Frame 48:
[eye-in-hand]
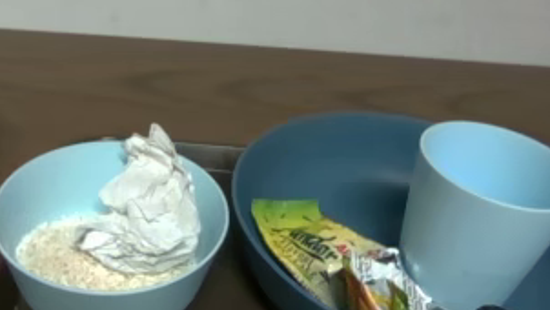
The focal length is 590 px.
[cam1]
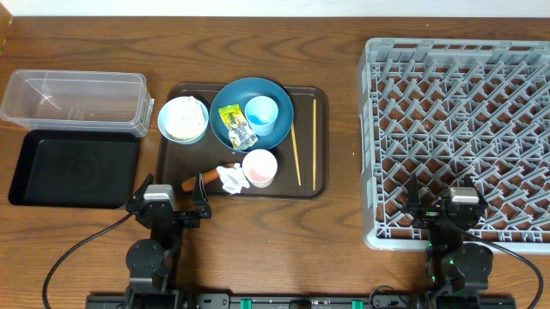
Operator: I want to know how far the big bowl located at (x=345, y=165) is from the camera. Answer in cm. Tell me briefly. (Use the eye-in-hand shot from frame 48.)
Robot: Its depth is about 40.4 cm.
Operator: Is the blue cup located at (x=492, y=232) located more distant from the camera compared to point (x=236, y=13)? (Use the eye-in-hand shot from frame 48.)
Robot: No.
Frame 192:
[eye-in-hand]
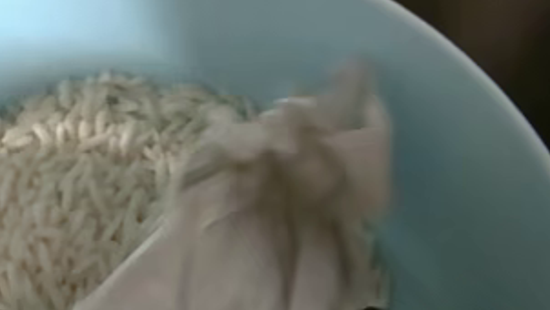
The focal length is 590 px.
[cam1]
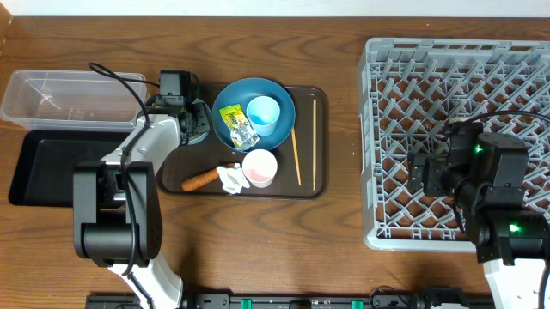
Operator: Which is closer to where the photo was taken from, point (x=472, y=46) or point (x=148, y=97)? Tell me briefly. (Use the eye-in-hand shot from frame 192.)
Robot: Point (x=148, y=97) is closer.
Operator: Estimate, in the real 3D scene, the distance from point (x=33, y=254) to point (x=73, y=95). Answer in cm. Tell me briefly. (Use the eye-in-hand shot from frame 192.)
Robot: Around 2.8 cm.
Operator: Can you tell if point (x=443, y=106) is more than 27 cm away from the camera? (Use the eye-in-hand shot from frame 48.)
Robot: Yes.
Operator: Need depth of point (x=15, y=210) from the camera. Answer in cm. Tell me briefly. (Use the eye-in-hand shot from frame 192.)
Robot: 9.7 cm.
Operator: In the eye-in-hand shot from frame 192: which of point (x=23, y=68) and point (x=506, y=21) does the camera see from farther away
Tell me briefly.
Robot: Point (x=506, y=21), it's more distant.
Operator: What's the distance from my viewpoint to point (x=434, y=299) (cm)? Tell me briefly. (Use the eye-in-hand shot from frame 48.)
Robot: Its depth is about 32.1 cm.
